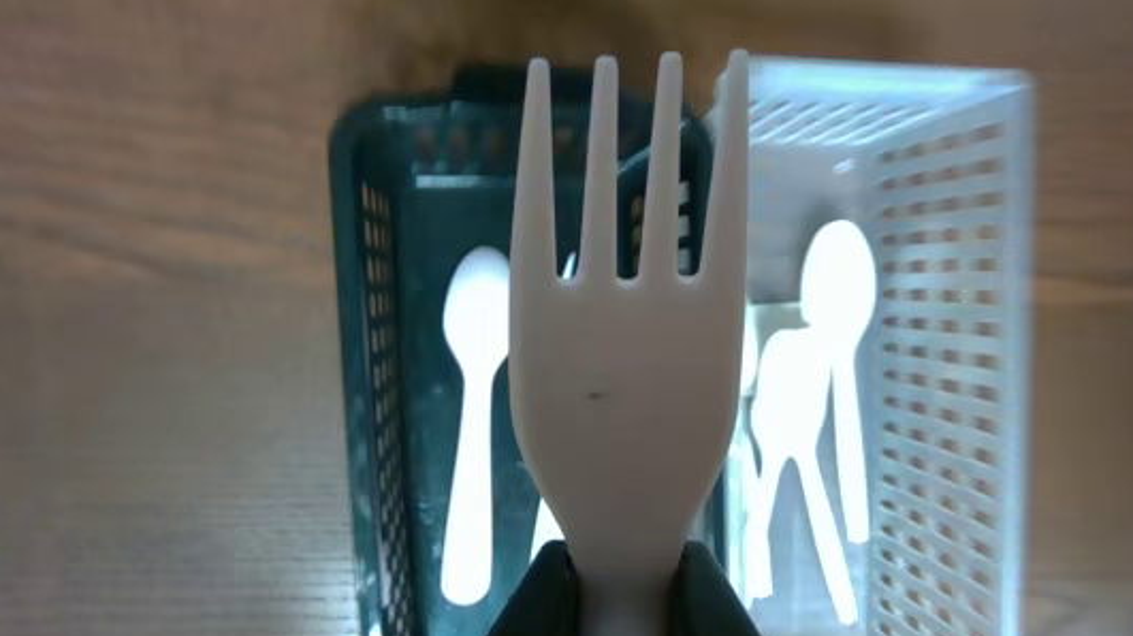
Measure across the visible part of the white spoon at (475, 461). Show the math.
Real size ≈ 15.9 cm
Edge pixels: (474, 603), (477, 248)
Size in pixels = √((477 − 474)² + (603 − 248)²) = 355 px
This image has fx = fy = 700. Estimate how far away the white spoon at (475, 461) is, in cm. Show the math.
Depth = focal length × real size / size in pixels = 700 × 15.9 / 355 = 31.4 cm
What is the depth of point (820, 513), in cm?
35.5
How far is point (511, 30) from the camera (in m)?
0.305
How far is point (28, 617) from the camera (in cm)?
27.9
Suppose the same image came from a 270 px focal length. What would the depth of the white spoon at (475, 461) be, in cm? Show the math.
Depth = focal length × real size / size in pixels = 270 × 15.9 / 355 = 12.1 cm
